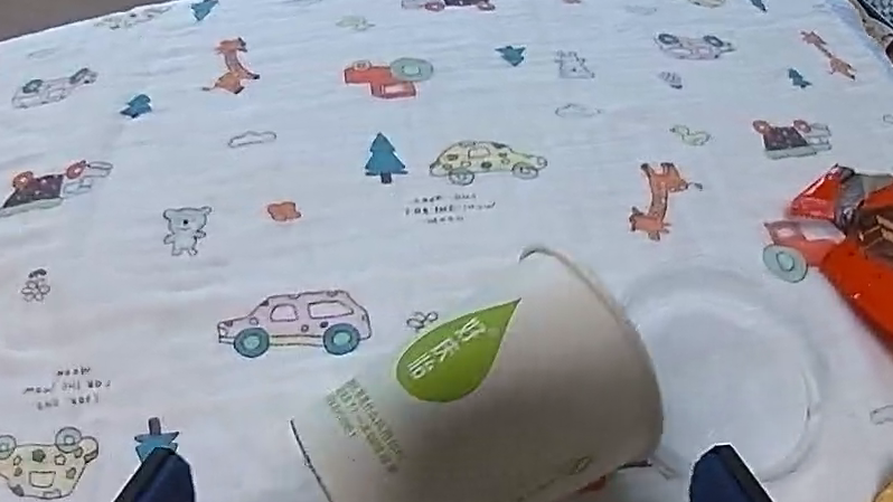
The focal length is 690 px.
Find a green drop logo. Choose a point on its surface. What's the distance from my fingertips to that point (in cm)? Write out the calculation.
Where the fingertips would meet: pixel (435, 448), depth ≈ 13.1 cm
Green drop logo: pixel (448, 358), depth ≈ 16.7 cm
Forward = object depth − fingertip depth = 16.7 − 13.1 = 3.6 cm
Right of the fingertips ≈ 0.3 cm
Down from the fingertips ≈ -1.3 cm
Distance = √(forward² + right² + down²) = √(3.6² + 0.3² + (-1.3)²) = 3.8 cm
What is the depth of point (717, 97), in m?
0.348
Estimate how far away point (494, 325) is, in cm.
16.9
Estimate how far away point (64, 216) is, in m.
0.274
